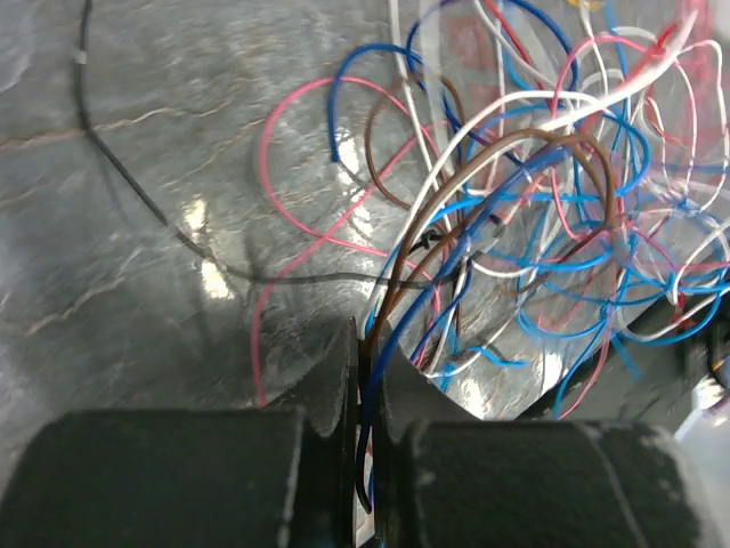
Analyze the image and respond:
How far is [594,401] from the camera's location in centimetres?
27.3

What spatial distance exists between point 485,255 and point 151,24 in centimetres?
14.4

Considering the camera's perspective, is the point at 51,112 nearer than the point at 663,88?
Yes

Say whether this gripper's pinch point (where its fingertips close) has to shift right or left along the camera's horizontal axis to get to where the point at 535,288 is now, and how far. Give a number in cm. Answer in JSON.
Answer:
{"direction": "right", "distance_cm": 8.3}

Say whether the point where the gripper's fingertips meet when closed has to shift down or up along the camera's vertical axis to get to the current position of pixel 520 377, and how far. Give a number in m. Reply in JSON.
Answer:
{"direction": "down", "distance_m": 0.032}

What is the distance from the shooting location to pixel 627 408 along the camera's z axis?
30.2 cm

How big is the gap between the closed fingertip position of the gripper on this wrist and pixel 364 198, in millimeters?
45

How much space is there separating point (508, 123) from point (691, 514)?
18.6 centimetres

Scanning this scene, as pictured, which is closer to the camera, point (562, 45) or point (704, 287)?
point (562, 45)

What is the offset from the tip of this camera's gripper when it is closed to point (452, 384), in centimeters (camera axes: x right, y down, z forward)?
(3.6, 2.7, 4.0)

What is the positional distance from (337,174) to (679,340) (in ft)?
1.090

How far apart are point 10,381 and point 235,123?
8.2 centimetres

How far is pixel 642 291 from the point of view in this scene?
0.991 feet

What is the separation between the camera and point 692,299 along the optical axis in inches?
13.82

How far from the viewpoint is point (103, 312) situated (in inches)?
4.23

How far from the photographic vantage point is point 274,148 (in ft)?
0.429

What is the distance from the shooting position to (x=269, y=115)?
0.423 ft

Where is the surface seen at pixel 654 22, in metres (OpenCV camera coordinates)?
(0.176, -0.158, 0.275)

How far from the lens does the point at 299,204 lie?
0.138m

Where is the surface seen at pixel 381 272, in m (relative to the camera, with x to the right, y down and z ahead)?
(0.004, -0.001, 0.160)

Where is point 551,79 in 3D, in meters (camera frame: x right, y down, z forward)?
(0.086, -0.094, 0.212)

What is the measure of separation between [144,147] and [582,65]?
0.217 m

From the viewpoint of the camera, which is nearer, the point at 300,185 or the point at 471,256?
the point at 300,185

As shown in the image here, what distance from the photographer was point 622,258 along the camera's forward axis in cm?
27.6

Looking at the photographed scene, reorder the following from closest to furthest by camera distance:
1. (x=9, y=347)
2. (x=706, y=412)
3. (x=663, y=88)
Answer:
(x=9, y=347) < (x=663, y=88) < (x=706, y=412)

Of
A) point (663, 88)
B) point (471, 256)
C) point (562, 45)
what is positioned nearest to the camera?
point (471, 256)

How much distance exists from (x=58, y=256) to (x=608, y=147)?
0.266m
